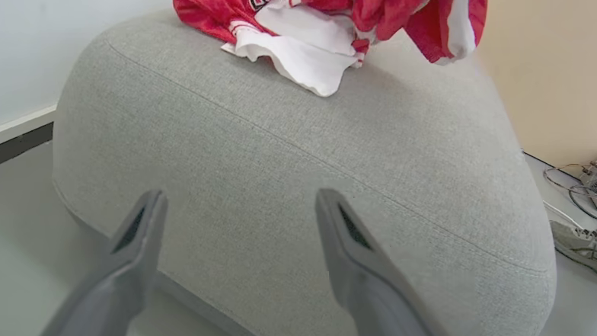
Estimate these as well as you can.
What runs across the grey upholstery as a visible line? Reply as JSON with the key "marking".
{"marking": "stitched seam"}
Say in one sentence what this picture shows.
The picture shows a robot gripper's view of a big cushioned object with some crumpled cloth on top.
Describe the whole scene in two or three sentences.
A large, rounded piece of grey upholstered furniture fills most of the view, with red and white fabric lying on top of it. Two blurry grey gripper fingers reach in from the bottom edge. A pale wall is at the left, and a beige surface and some cables are at the right.
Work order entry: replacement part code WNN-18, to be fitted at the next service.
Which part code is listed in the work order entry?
WNN-18
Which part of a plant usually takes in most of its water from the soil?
The roots take in most of a plant's water.
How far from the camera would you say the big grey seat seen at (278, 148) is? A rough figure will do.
about 345 mm
